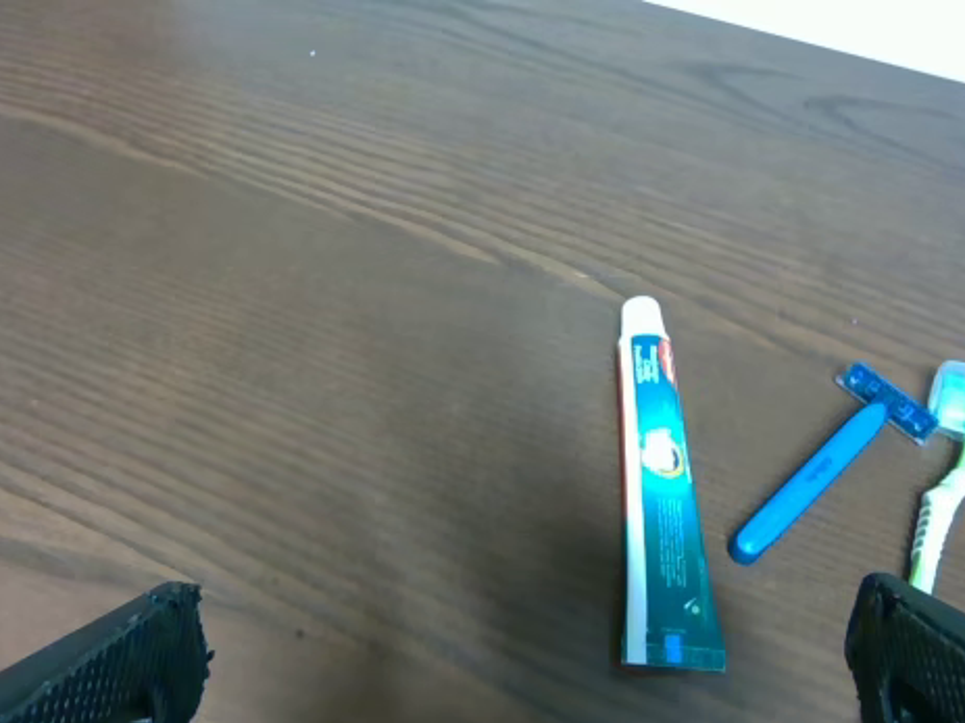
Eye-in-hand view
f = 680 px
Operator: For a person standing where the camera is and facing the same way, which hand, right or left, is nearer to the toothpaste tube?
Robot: right
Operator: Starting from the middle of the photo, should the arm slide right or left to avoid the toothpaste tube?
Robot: left
